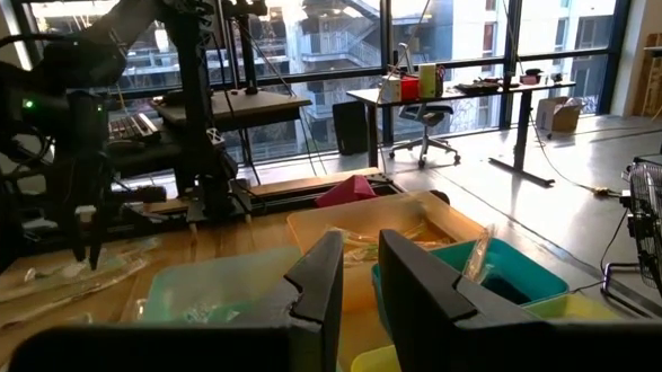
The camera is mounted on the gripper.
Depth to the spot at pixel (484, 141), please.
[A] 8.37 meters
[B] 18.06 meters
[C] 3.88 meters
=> [C] 3.88 meters
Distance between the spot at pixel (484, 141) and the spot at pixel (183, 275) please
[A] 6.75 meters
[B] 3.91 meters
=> [B] 3.91 meters
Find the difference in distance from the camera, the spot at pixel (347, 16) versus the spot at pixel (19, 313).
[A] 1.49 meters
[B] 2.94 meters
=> [B] 2.94 meters
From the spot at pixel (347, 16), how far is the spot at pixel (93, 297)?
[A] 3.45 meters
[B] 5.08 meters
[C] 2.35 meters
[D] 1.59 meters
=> [A] 3.45 meters
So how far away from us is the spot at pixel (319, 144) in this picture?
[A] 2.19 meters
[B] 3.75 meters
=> [B] 3.75 meters
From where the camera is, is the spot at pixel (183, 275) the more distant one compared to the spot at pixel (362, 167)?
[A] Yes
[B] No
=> [B] No
